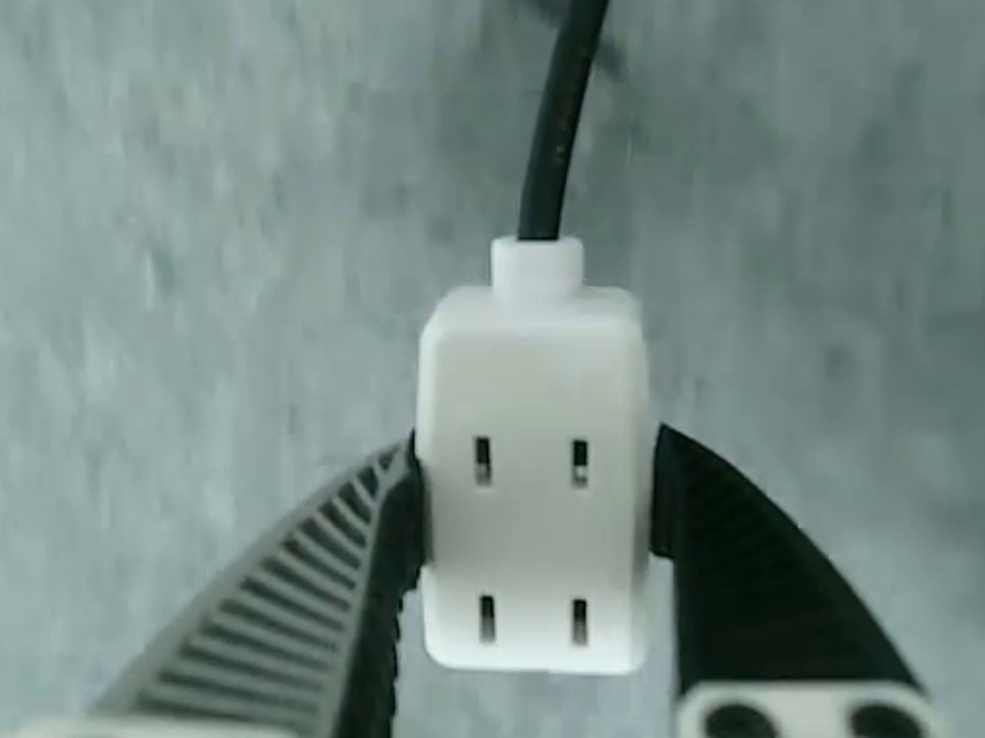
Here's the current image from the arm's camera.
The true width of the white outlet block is 32 millimeters.
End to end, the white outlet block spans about 58 millimeters.
